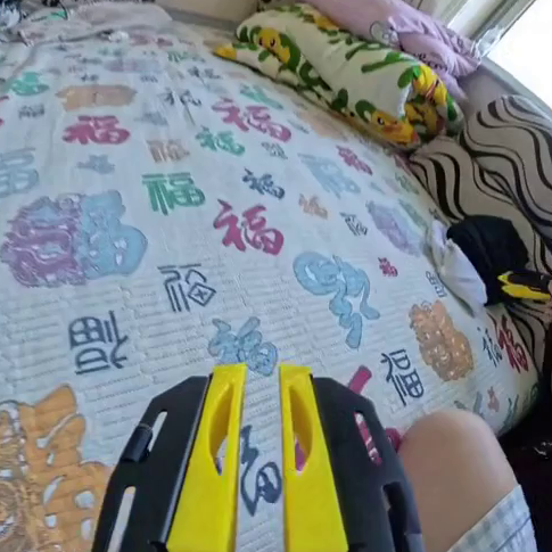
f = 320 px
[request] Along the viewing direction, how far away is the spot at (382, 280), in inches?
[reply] 30.1 in
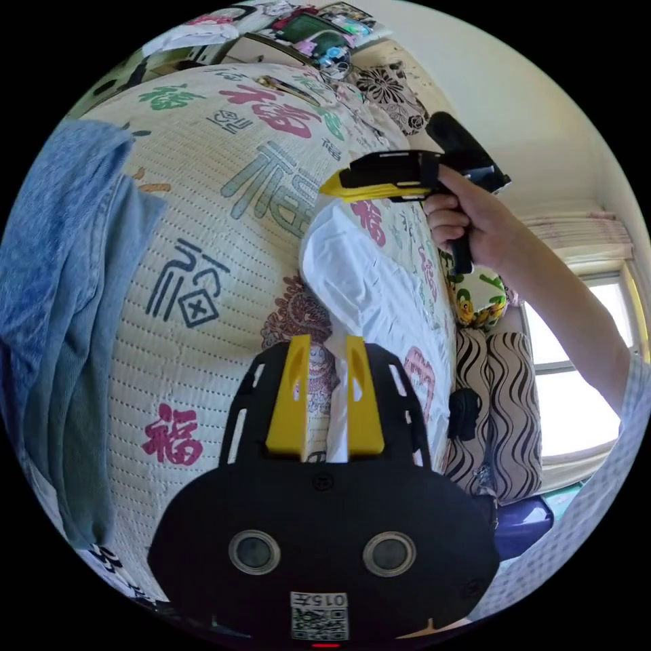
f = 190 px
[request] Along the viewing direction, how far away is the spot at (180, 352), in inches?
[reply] 5.8 in
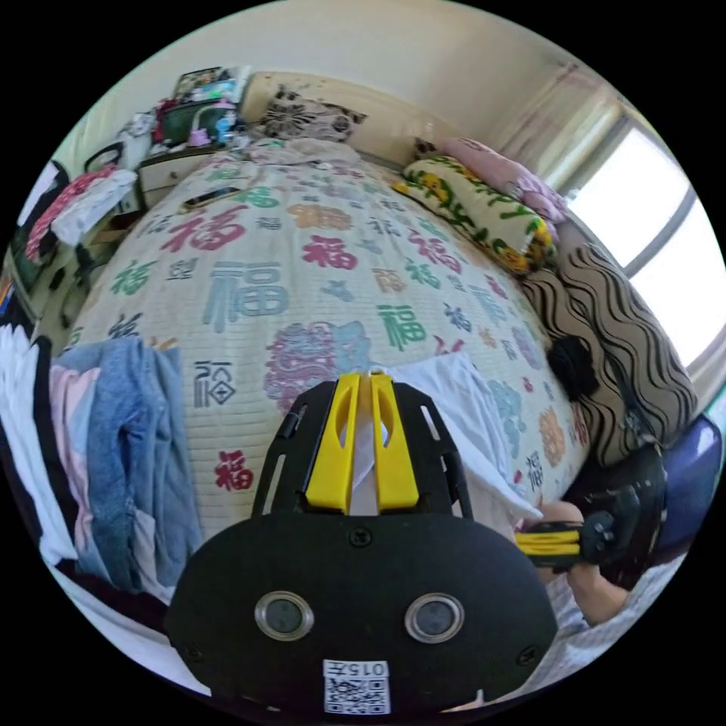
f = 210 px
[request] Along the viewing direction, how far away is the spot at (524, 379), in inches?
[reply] 25.9 in
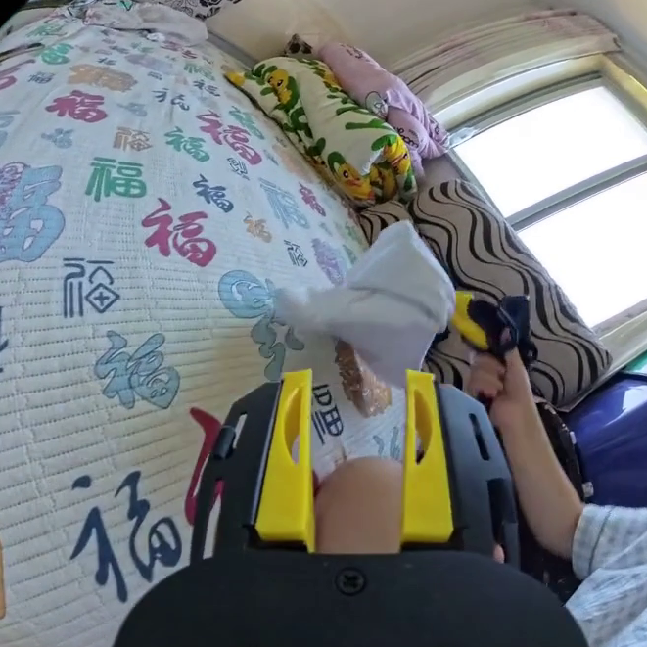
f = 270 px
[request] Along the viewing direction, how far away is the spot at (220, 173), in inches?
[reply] 25.7 in
